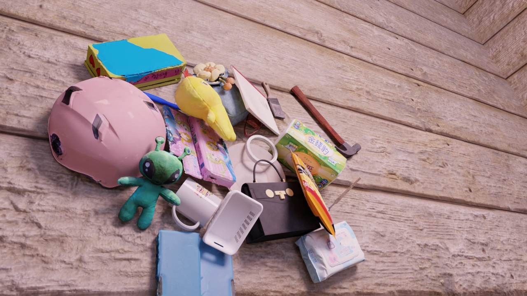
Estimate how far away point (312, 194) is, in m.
0.925
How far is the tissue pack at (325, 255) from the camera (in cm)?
94.1
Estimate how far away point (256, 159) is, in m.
1.004
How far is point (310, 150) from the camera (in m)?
1.024
